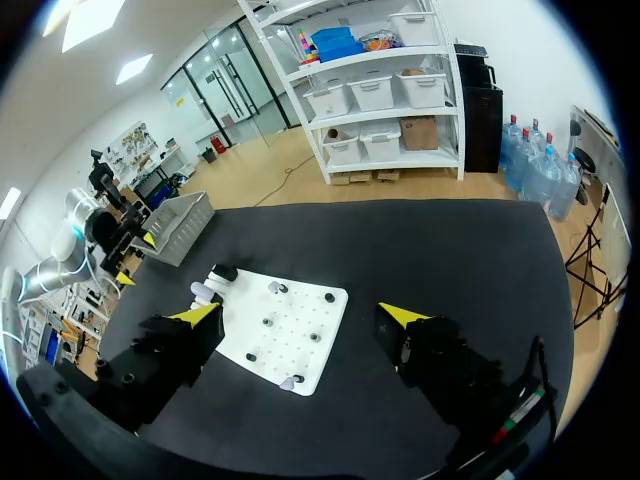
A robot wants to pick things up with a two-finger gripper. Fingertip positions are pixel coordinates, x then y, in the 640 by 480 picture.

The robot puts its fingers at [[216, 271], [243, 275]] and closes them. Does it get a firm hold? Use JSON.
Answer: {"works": true}

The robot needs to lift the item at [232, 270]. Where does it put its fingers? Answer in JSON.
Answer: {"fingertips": [[219, 288], [234, 261]]}

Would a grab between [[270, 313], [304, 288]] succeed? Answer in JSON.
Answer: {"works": false, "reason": "misses"}

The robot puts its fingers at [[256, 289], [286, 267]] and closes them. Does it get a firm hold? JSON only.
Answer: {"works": false, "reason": "misses"}

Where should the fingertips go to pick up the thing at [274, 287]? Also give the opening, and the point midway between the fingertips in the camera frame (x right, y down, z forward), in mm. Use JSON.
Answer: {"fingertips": [[276, 306], [279, 274]], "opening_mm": 59, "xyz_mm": [-46, 90, 329]}

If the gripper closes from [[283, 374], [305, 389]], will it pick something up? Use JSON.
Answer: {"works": true}

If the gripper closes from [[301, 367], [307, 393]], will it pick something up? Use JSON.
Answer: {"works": false, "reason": "slips"}

